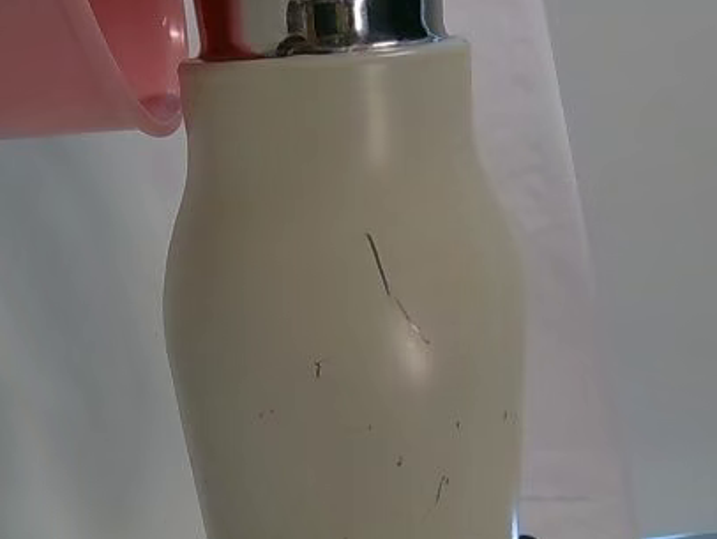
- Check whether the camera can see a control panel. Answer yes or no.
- no
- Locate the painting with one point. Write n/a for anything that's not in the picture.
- n/a
